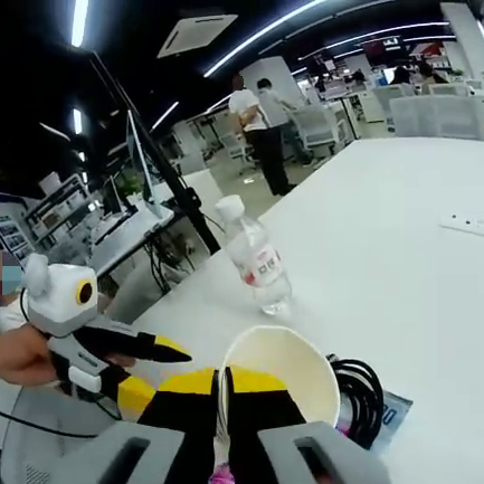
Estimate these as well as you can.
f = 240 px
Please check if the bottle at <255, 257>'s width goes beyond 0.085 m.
nope
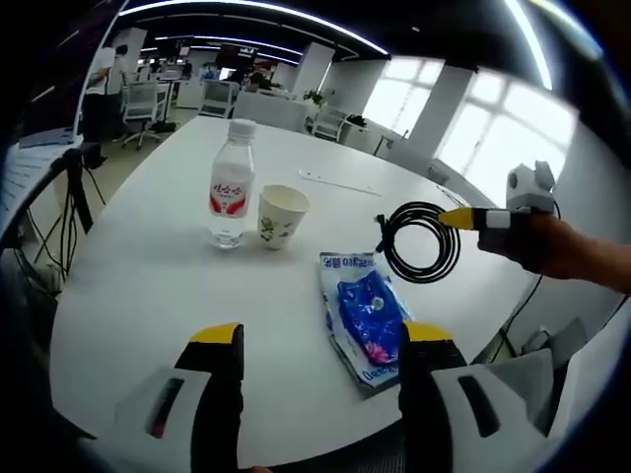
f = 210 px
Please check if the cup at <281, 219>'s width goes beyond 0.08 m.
nope
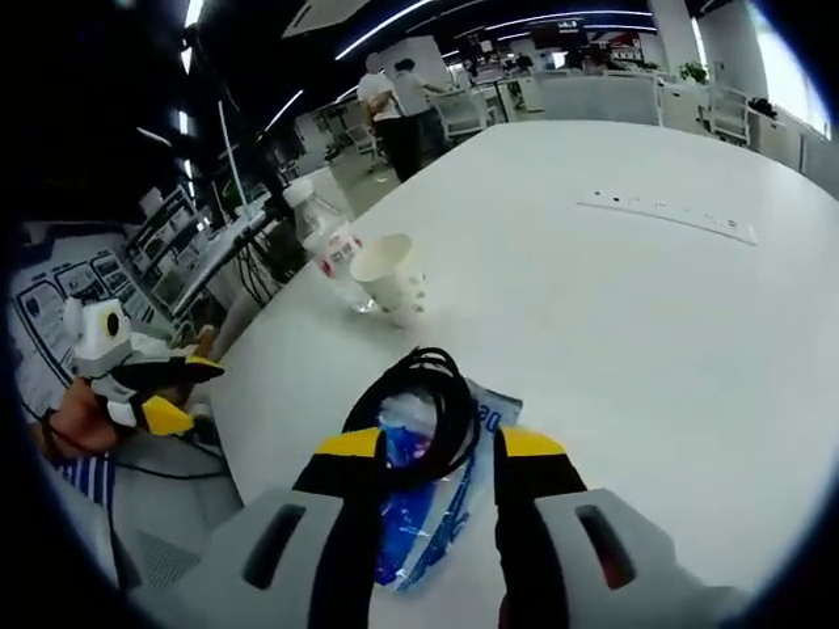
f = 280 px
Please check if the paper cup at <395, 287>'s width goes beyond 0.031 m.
yep
